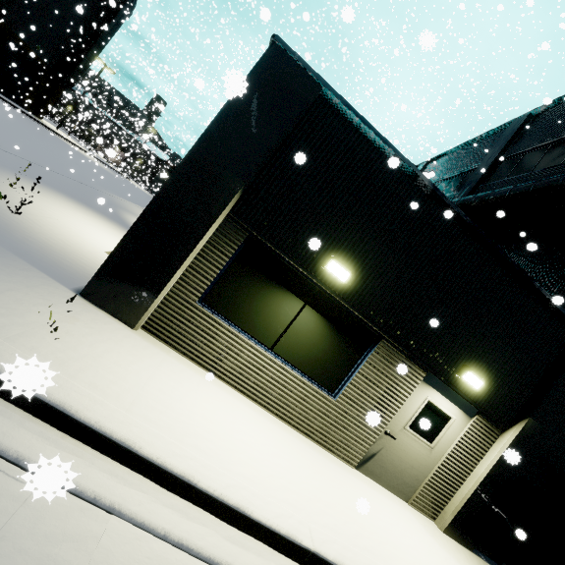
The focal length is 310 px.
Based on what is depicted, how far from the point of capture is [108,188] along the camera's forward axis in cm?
2343

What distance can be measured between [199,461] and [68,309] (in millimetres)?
2700

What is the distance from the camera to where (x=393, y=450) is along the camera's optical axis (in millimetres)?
6127

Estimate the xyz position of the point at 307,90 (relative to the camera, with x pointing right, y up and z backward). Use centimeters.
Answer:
(39, 300, -496)

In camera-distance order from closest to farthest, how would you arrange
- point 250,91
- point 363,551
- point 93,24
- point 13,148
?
point 363,551
point 250,91
point 13,148
point 93,24

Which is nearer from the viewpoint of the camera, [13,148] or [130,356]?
[130,356]

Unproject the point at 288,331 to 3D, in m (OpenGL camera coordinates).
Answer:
(0.11, -0.89, -5.67)

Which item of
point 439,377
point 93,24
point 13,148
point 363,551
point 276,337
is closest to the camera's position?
point 363,551

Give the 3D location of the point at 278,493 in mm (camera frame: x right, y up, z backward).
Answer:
(-44, -2516, -3708)

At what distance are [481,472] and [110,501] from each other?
688 cm

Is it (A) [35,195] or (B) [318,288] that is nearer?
(B) [318,288]

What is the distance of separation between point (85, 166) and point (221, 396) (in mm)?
28506

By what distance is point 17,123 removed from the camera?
21.0 m

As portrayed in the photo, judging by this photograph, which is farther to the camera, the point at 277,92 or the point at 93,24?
the point at 93,24

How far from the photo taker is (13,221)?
18.5 feet

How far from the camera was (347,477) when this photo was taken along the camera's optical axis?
547 cm

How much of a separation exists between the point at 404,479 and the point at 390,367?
2411mm

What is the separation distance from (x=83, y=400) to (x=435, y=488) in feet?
22.2

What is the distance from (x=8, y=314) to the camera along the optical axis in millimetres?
3365

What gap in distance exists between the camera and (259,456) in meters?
4.15

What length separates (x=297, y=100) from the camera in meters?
4.96

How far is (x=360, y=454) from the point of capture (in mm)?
5980

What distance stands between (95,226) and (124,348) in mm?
6556
